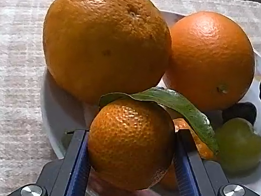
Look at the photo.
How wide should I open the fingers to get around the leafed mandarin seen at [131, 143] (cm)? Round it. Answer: Maybe 3 cm.
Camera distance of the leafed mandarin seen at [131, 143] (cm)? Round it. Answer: Around 10 cm.
